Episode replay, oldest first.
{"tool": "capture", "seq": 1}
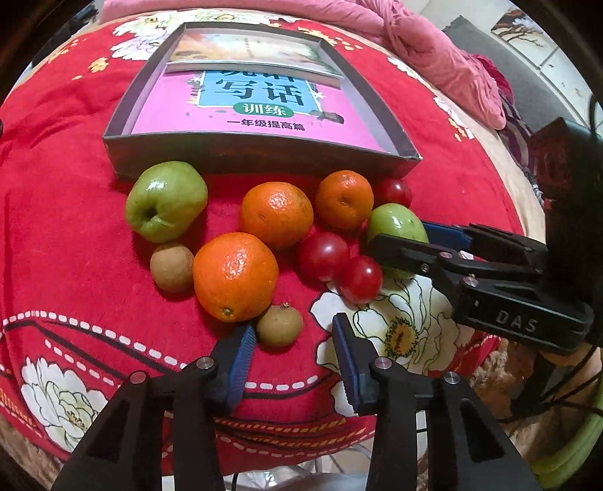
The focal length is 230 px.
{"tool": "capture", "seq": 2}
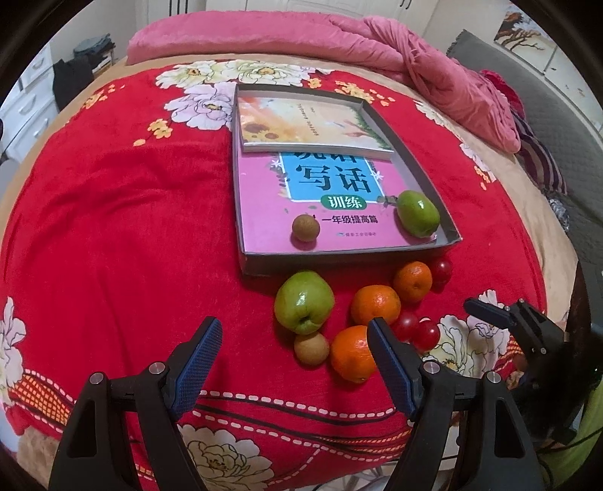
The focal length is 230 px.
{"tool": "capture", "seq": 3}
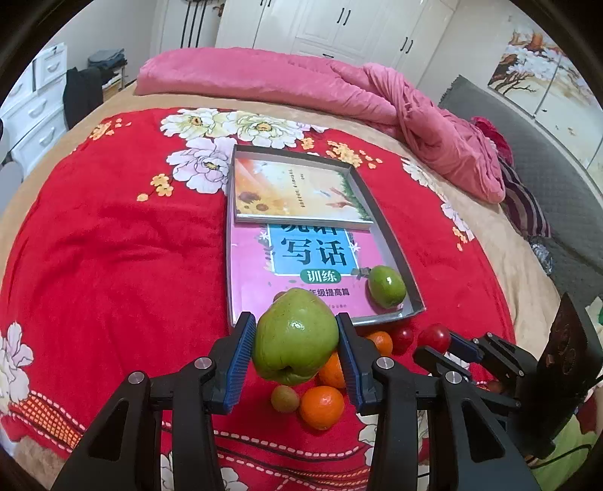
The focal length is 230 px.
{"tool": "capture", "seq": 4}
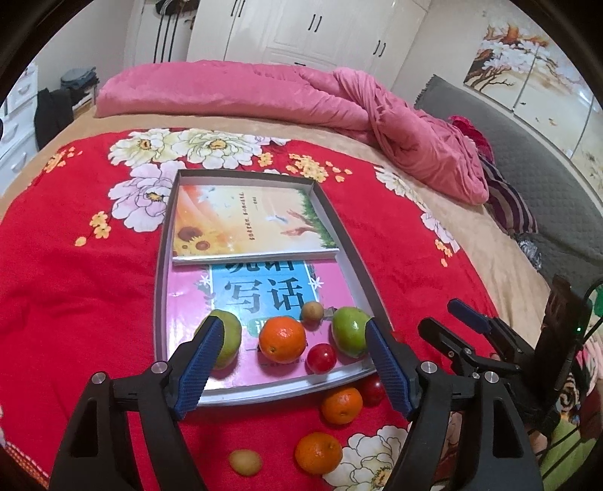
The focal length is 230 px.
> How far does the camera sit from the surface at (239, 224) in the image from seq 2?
Approximately 15.8 cm.
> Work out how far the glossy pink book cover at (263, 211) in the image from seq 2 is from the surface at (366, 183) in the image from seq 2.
Approximately 13.1 cm.
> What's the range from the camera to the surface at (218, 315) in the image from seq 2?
Approximately 15.9 cm.
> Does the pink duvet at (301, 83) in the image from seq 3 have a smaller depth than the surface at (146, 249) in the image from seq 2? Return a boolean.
False
